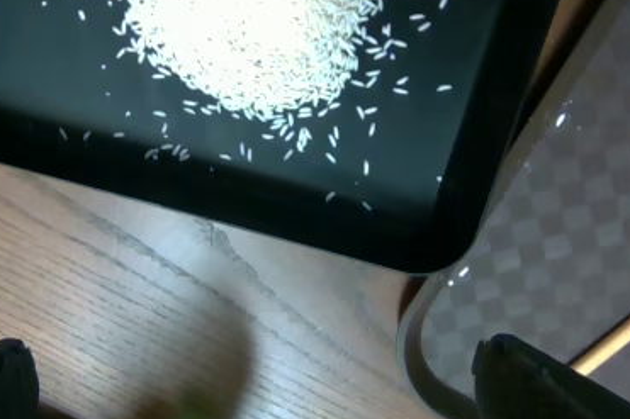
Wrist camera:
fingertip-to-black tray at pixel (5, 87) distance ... 24.2 centimetres
